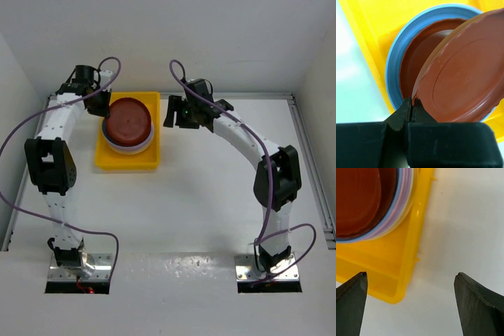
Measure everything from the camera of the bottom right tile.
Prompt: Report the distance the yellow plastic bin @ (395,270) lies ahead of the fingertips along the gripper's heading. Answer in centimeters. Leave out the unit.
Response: 12.0

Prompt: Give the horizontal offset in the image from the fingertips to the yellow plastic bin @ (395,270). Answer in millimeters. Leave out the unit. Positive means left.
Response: +29

